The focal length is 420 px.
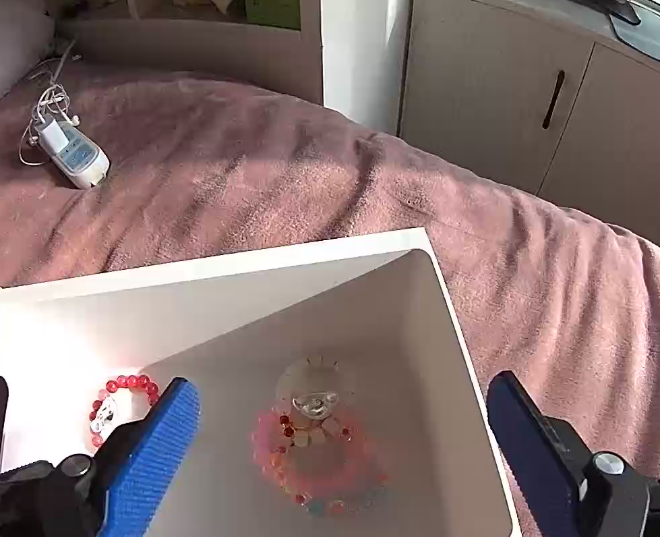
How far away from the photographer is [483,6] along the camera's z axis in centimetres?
60.7

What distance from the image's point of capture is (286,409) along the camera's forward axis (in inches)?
10.16

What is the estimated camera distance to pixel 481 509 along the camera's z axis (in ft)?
0.51

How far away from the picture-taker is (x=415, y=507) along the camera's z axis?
0.729ft

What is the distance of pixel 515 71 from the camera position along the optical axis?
26.46 inches

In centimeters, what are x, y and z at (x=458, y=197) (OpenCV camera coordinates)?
(12.3, -6.8, 38.0)

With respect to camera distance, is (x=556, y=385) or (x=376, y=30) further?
(x=376, y=30)

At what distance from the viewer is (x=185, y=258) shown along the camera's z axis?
1.114 feet

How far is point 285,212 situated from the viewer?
36.3 centimetres

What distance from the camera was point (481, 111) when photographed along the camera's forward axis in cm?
77.7

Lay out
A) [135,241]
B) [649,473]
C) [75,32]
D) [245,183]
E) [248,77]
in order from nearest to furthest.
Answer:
1. [649,473]
2. [135,241]
3. [245,183]
4. [248,77]
5. [75,32]

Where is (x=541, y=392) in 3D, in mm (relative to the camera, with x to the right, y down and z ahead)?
(146, 87, 252)

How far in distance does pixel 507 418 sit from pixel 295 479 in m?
0.18

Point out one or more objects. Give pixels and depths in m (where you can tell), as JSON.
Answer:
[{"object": "bedspread", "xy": [615, 330], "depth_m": 0.275}, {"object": "red bead bracelet", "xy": [123, 390]}, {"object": "white box", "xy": [445, 379], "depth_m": 0.210}]

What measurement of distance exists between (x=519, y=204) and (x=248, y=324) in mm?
287

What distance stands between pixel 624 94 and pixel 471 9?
1.076 ft

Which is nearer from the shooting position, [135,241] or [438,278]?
[438,278]

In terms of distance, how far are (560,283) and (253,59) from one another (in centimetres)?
49.2
